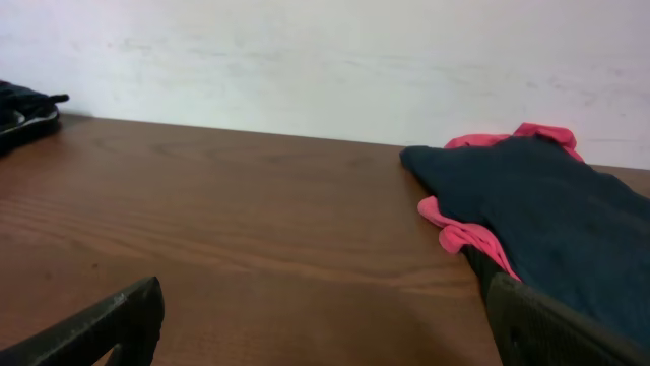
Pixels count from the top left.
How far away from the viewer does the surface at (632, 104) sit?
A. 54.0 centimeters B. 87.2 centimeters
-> A
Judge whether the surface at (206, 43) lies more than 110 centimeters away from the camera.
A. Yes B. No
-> B
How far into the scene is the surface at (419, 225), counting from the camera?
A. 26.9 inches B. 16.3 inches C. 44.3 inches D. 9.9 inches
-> B
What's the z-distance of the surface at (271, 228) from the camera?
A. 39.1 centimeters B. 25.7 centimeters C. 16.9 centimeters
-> A
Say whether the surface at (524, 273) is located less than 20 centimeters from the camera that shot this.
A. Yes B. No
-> B
